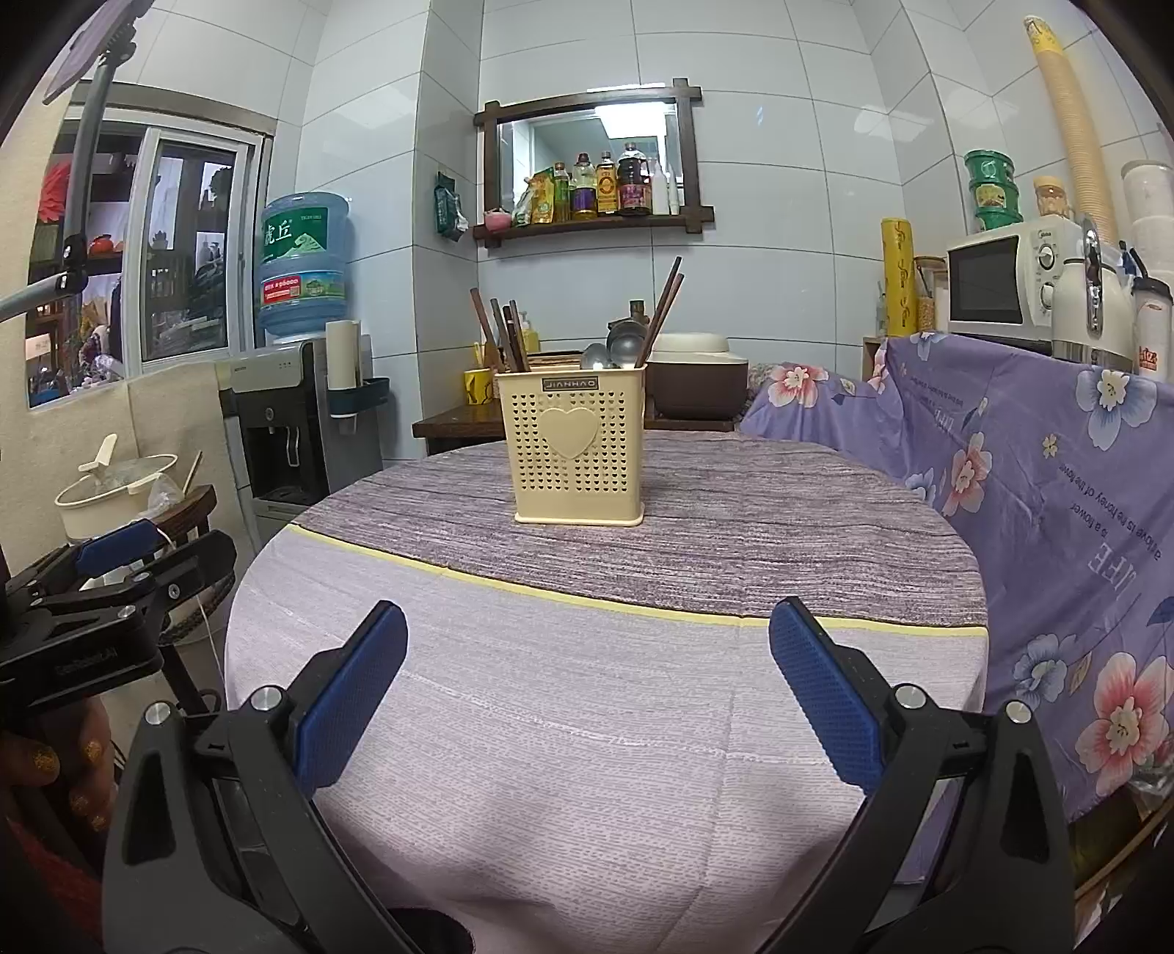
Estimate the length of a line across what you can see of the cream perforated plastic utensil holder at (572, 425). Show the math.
True size ≈ 13.3 cm
Opposite edges: (508, 448), (642, 447)
Size in pixels = √((642 − 508)² + (448 − 447)²) = 134 px
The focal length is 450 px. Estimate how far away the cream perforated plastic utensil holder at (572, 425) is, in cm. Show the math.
Distance from the camera = focal length × true size ÷ size in pixels = 450 × 13.3 ÷ 134 = 44.7 cm
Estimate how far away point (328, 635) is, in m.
0.276
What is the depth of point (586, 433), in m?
0.425
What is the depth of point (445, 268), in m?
1.209
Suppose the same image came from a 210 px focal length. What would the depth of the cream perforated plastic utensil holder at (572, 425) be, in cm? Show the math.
Distance from the camera = focal length × true size ÷ size in pixels = 210 × 13.3 ÷ 134 = 20.8 cm
